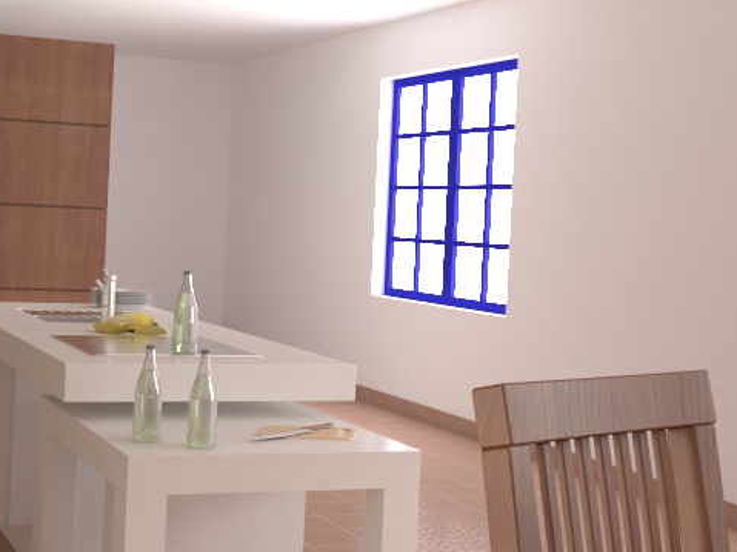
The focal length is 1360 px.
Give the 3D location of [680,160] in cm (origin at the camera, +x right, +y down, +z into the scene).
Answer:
(138, -52, 619)

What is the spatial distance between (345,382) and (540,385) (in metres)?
2.54

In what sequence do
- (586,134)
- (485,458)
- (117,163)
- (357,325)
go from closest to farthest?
(485,458) → (586,134) → (357,325) → (117,163)

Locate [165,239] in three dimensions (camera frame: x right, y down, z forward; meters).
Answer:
(-1.73, -0.31, 11.54)

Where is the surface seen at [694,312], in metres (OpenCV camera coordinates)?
(1.41, 0.16, 6.09)

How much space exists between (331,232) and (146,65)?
2763 millimetres

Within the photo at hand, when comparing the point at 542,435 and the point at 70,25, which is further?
the point at 70,25

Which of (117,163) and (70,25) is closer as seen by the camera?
(70,25)

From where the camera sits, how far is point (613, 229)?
664cm

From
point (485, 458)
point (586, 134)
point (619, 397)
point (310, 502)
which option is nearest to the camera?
point (485, 458)

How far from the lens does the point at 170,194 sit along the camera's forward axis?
454 inches

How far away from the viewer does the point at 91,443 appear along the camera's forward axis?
337 centimetres

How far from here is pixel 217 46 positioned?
10497 millimetres

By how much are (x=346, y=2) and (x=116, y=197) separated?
3911 millimetres

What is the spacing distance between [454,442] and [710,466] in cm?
623

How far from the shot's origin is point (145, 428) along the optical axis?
325 centimetres

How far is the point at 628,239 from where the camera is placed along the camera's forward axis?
6.53m

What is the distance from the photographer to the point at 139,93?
11.4 m

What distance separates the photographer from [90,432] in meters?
3.39

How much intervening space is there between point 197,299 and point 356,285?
109 inches

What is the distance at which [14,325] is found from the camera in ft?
14.7

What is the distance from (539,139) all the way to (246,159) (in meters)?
4.51

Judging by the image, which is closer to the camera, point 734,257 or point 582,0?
point 734,257
